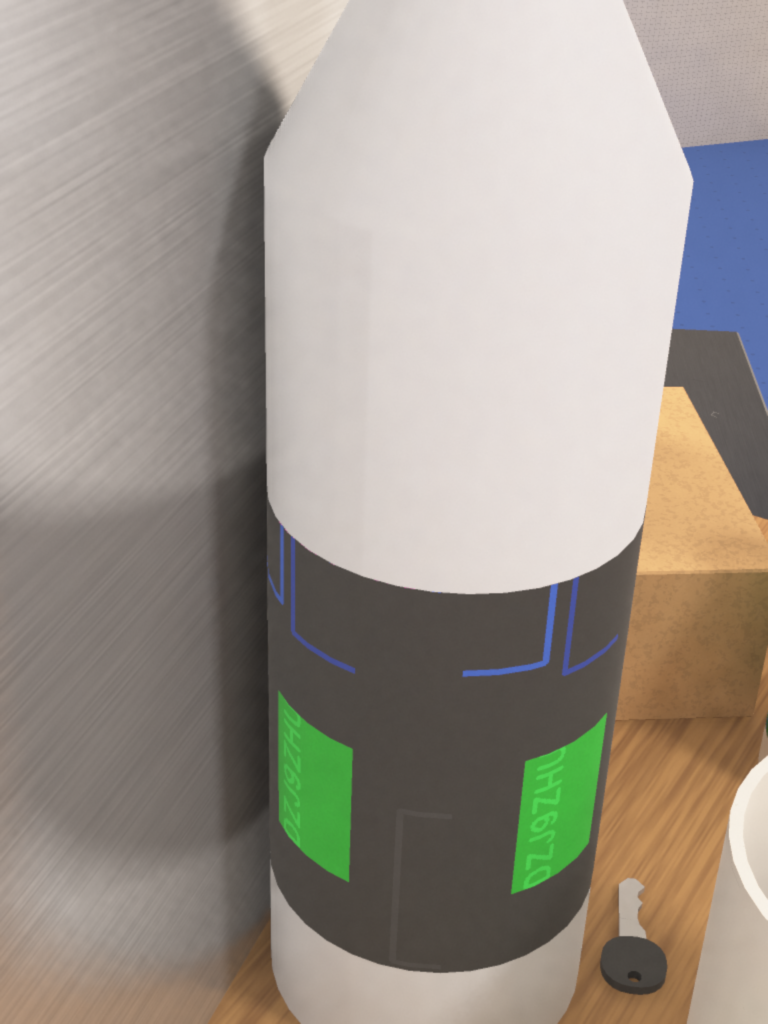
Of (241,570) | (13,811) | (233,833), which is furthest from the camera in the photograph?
(233,833)

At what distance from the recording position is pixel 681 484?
21.36 inches

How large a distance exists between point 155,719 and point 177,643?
0.017 m

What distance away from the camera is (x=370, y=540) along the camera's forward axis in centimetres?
31.8

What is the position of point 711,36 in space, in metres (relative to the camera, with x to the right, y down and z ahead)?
(0.804, -1.168, 3.754)

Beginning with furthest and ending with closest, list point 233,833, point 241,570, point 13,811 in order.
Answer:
point 233,833, point 241,570, point 13,811

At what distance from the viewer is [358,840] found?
0.363 m

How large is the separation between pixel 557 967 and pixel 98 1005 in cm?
12.5

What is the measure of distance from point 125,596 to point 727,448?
44.2 cm

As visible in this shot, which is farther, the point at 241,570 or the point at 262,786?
the point at 262,786

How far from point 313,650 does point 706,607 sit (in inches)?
7.93

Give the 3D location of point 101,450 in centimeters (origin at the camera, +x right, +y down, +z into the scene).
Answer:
(-5.3, -1.1, 28.5)

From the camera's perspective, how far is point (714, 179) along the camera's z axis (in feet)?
12.111

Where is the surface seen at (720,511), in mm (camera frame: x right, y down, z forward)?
(116, 0, 528)

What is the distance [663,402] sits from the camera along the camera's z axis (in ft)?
1.953

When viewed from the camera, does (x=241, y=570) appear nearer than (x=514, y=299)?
No

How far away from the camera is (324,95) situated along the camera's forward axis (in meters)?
0.293

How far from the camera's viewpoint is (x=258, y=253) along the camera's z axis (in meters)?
0.334

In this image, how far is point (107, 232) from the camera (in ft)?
0.883

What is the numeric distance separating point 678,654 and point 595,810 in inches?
5.58

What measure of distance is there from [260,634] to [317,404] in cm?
9.5

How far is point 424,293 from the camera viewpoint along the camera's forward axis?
0.934ft

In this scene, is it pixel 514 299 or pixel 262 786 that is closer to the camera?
pixel 514 299
